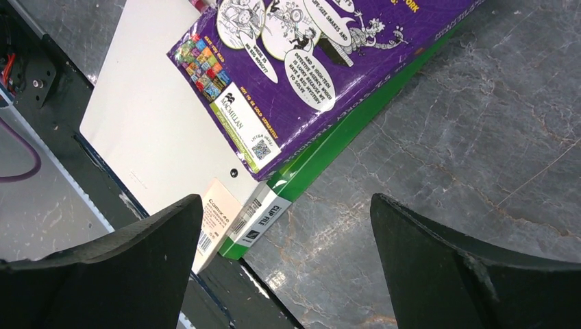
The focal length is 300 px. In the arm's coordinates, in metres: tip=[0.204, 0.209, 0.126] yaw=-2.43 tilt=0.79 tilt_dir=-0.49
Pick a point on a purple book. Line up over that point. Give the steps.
Purple book: pixel (283, 61)
Spot straight below the gripper: (334, 164)
Gap right in the picture ≈ -0.027 m
Gap up in the picture ≈ 0.079 m
Picture right, in the arm's axes = (cos(yaw), sin(yaw)) = (cos(-2.43), sin(-2.43)) = (-0.757, -0.653)
Picture up, in the arm's axes = (-sin(yaw), cos(yaw)) = (0.653, -0.757)
Move = gap right * picture right + gap up * picture up = -0.027 * (-0.757, -0.653) + 0.079 * (0.653, -0.757) = (0.072, -0.042) m
New position = tip + move = (0.204, 0.209) + (0.072, -0.042) = (0.276, 0.167) m
Distance to move = sqrt(0.072^2 + (-0.042)^2) = 0.083 m
Lined up before moving (within 0.02 m)? 0.083 >= 0.02, so no
